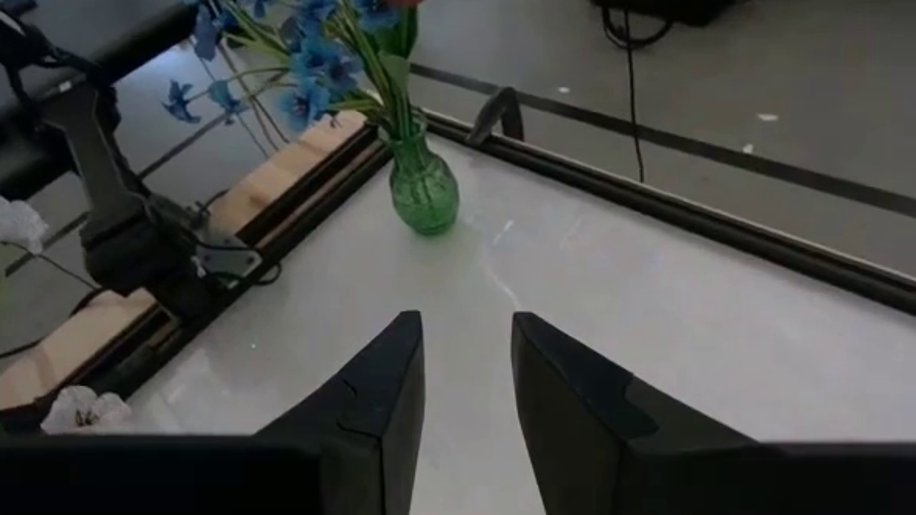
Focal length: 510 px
Operator: What's the straight-line gap from fingertip to the green vase at (425, 193)?
A) 169.8 cm
B) 42.6 cm
C) 339.2 cm
D) 85.0 cm
Robot: B
